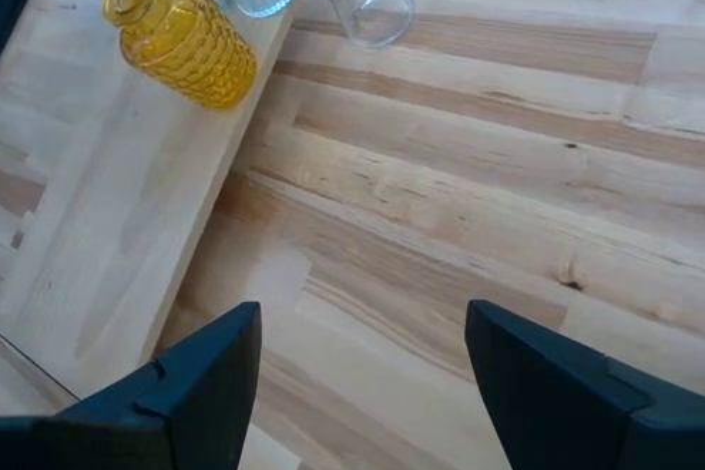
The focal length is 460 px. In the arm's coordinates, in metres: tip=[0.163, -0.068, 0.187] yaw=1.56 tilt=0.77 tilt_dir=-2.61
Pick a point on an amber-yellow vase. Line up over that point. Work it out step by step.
Amber-yellow vase: at (185, 47)
Going straight down, the gripper lands at: (492, 354)
Error right in the image ≈ -0.158 m
Error up in the image ≈ 0.192 m
Image right, in the arm's axes = (cos(yaw), sin(yaw)) = (cos(1.56), sin(1.56)) = (0.011, 1.000)
Image up, in the arm's axes = (-sin(yaw), cos(yaw)) = (-1.000, 0.011)
Move = error right × image right + error up × image up = -0.158 × (0.011, 1.000) + 0.192 × (-1.000, 0.011) = (-0.194, -0.156) m
Goal = tip + move = (0.163, -0.068) + (-0.194, -0.156) = (-0.031, -0.224) m
Length of the move = √((-0.194)² + (-0.156)²) = 0.249 m
Lined up already (within 0.02 m)? 0.249 ≥ 0.02, so no
